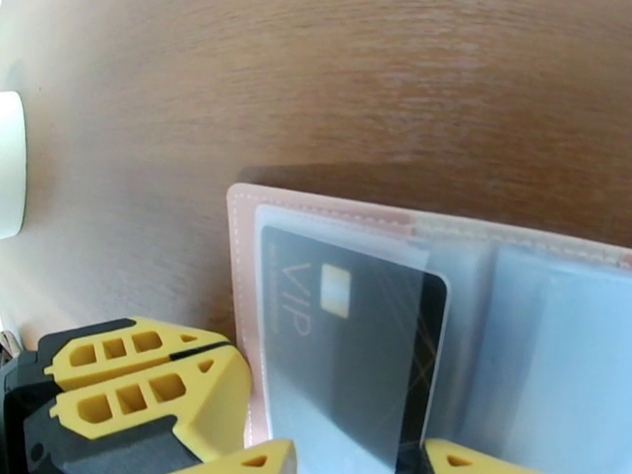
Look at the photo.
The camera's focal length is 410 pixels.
In the image from the wrist camera, what shift lines the gripper up on the black VIP credit card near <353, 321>? Use a full sentence.
Pointing the fingers straight at the black VIP credit card calls for a shift of 0.6 cm left and 2.0 cm up.

tell me up or down in the wrist image to point at the card holder near <598, 366>
Use a full sentence.
Judging by the wrist camera, the tool tip reaches alignment with the card holder near <598, 366> by moving up.

Must the jaws be moved left so they line up with the card holder near <598, 366>?
No

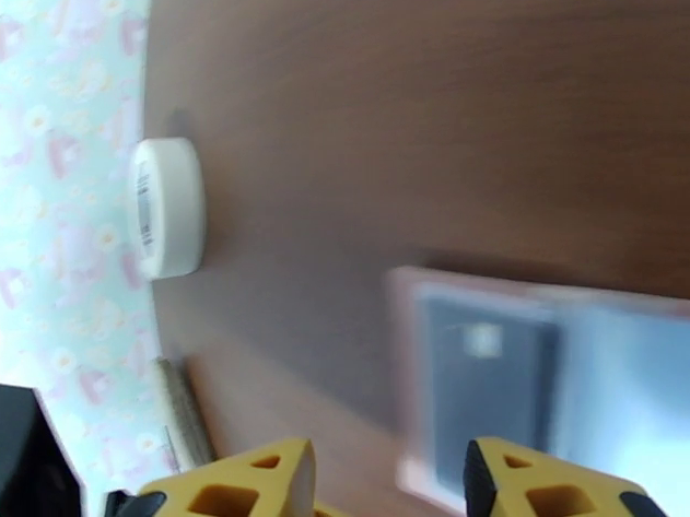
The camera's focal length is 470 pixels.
Must the jaws be moved left so they line up with the tape roll near <166, 190>?
Yes

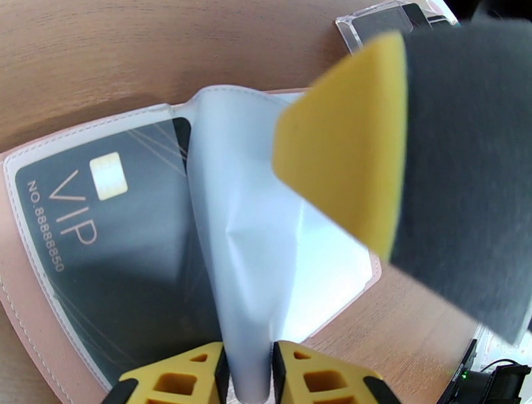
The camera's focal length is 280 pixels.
Must the jaws be moved left so they line up with the black VIP credit card near <106, 202>?
Yes

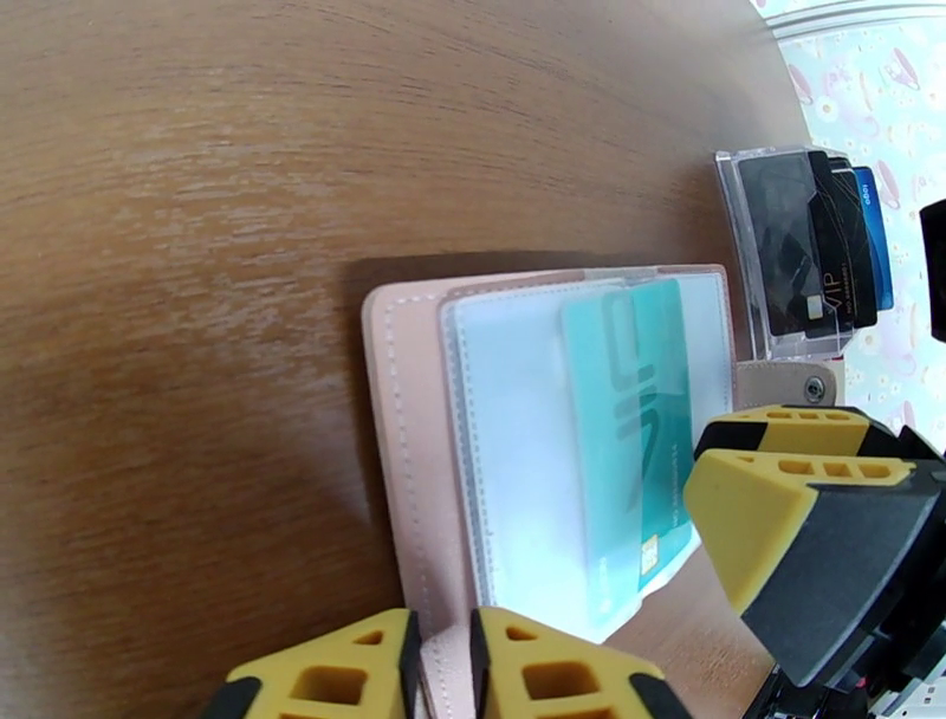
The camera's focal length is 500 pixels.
Must the jaws be moved left so they line up with the teal card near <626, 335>?
No

